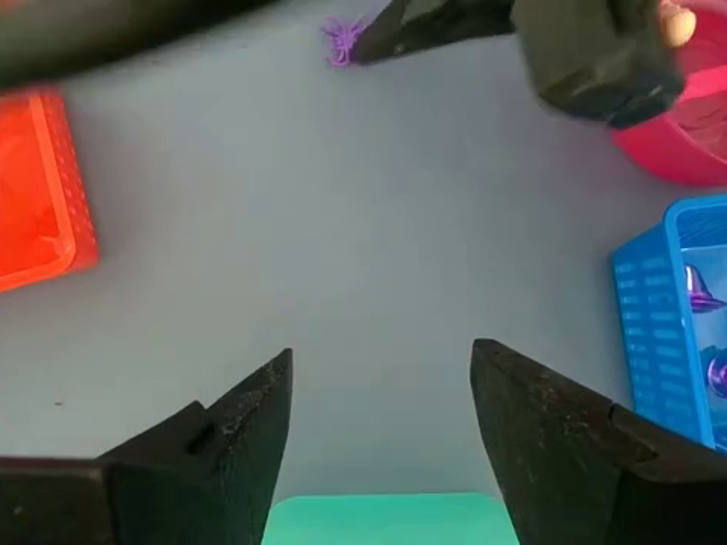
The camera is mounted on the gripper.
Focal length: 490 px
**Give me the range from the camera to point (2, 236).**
20.8 centimetres

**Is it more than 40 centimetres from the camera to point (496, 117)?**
No

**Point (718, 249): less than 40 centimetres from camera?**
Yes

